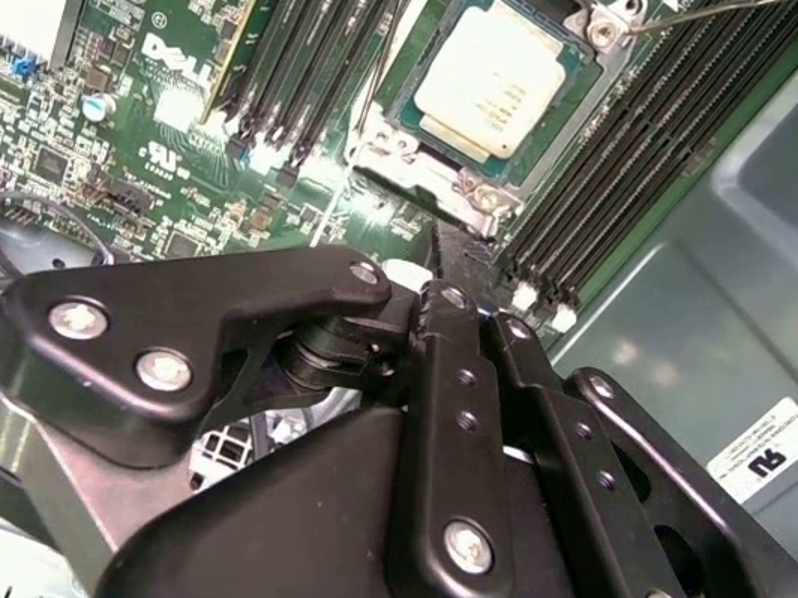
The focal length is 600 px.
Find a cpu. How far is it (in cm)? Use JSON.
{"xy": [495, 83], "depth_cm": 20.7}
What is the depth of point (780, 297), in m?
0.171
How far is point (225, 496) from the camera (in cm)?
6.3
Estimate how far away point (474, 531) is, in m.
0.065
